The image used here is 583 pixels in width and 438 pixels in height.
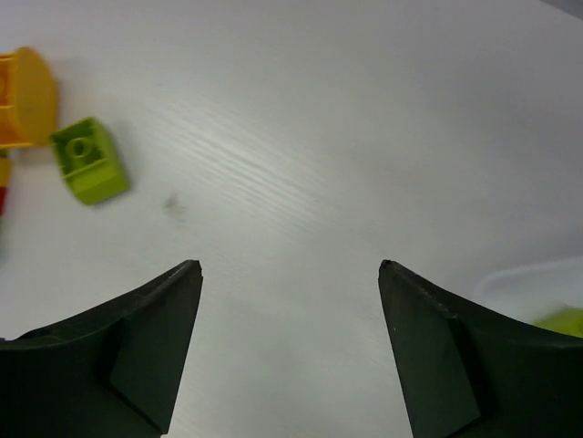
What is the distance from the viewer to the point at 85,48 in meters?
0.26

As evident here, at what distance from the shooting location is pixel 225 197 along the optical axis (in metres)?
0.24

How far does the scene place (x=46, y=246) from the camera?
23.6 centimetres

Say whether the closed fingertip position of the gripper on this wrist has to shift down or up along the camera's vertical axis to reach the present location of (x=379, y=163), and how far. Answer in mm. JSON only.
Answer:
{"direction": "up", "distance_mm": 57}

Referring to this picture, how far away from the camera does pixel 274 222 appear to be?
9.26 inches

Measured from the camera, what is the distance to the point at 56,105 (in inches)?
9.77

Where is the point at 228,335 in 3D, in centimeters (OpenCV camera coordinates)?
(-3.8, 7.4, 22.6)

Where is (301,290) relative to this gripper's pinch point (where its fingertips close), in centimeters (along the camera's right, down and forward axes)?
(0.8, 2.6, 8.0)

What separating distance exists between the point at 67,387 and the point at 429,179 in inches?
8.89

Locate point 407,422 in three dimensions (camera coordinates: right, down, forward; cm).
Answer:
(7.3, 12.5, 21.7)

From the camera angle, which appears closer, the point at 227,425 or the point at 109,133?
the point at 227,425

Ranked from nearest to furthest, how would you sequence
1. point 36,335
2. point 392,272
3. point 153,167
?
1. point 36,335
2. point 392,272
3. point 153,167

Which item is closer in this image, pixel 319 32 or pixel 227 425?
pixel 227 425

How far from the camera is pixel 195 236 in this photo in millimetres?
235

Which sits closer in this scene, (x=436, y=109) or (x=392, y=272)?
(x=392, y=272)

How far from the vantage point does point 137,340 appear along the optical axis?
3.50 inches

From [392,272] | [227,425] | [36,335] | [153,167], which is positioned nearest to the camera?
[36,335]

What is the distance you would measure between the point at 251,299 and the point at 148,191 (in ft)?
0.33

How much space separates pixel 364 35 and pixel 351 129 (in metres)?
0.07

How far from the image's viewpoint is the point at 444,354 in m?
0.09

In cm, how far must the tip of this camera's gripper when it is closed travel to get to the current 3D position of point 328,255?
8.6

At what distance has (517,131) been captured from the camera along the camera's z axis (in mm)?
240

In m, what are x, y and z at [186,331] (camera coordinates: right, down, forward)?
(-0.037, 0.041, 0.129)

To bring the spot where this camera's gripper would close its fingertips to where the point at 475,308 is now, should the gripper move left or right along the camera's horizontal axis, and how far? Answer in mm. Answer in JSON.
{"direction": "right", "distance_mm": 47}

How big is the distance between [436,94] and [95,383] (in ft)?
0.83

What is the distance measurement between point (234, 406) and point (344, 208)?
5.59 inches

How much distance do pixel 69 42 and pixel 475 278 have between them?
12.75 inches
